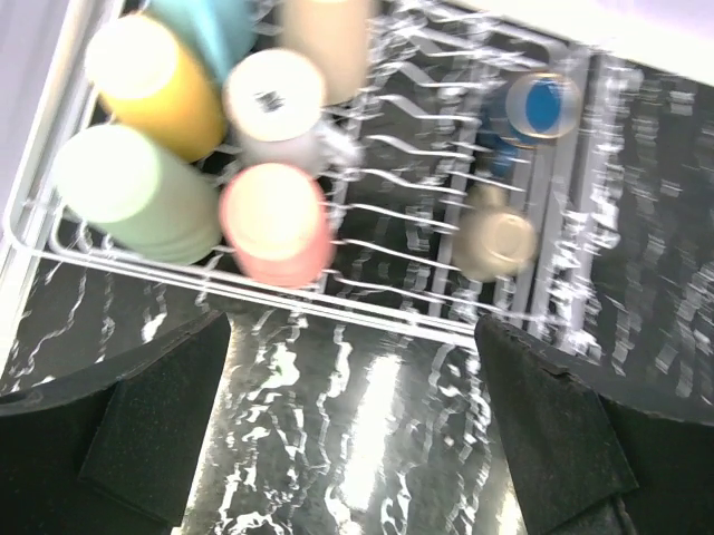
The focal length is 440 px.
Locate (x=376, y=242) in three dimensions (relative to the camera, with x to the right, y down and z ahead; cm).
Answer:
(1.7, -2.8, 42.3)

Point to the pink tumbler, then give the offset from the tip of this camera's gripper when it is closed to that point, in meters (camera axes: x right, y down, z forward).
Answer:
(277, 222), offset (-0.046, -0.048, 0.106)

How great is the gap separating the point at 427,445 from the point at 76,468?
15.18 inches

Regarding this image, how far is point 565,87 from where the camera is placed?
13.50 inches

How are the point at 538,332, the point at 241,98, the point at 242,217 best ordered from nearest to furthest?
the point at 242,217, the point at 241,98, the point at 538,332

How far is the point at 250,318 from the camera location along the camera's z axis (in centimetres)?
40.4

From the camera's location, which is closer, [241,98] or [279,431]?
[241,98]

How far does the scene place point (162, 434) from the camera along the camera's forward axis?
3.99 inches

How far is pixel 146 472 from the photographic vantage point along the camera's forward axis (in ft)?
0.31

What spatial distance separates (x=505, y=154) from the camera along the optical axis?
15.17 inches

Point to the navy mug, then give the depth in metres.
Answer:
[540, 104], 0.343 metres

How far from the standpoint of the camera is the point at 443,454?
415mm

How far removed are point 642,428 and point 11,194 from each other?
467 mm

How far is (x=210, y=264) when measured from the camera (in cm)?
40.2

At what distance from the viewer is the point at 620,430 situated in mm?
71

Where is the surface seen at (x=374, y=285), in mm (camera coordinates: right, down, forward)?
(15, 14, 419)

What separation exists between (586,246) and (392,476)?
303 mm

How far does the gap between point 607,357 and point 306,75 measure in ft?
1.29
